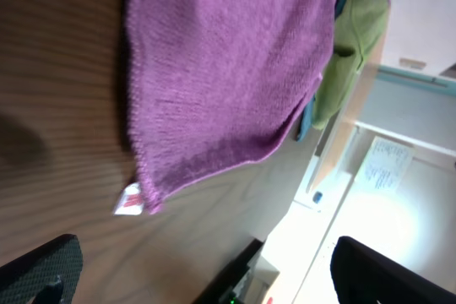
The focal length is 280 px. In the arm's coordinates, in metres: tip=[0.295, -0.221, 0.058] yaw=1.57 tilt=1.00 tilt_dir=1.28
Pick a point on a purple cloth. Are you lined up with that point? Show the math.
Purple cloth: pixel (230, 56)
Spot straight below the gripper: (75, 171)
Error right in the picture: about 0.127 m
Error up in the picture: about 0.015 m
Picture right, in the arm's axes = (cos(yaw), sin(yaw)) = (cos(1.57), sin(1.57)) = (0.001, 1.000)
Picture up, in the arm's axes = (-sin(yaw), cos(yaw)) = (-1.000, 0.001)
Move = error right * picture right + error up * picture up = 0.127 * (0.001, 1.000) + 0.015 * (-1.000, 0.001) = (-0.015, 0.127) m
Target = tip + move = (0.295, -0.221) + (-0.015, 0.127) = (0.280, -0.094) m
Distance to move = sqrt((-0.015)^2 + 0.127^2) = 0.128 m
Lined up (within 0.02 m)? 0.128 >= 0.02, so no
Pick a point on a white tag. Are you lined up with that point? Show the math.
White tag: pixel (129, 207)
Spot straight below the gripper: (75, 171)
Error right in the picture: about 0.022 m
Error up in the picture: about -0.047 m
Picture right, in the arm's axes = (cos(yaw), sin(yaw)) = (cos(1.57), sin(1.57)) = (0.001, 1.000)
Picture up, in the arm's axes = (-sin(yaw), cos(yaw)) = (-1.000, 0.001)
Move = error right * picture right + error up * picture up = 0.022 * (0.001, 1.000) + (-0.047) * (-1.000, 0.001) = (0.047, 0.022) m
Target = tip + move = (0.295, -0.221) + (0.047, 0.022) = (0.342, -0.199) m
Distance to move = sqrt(0.047^2 + 0.022^2) = 0.052 m
Lined up (within 0.02 m)? 0.052 >= 0.02, so no
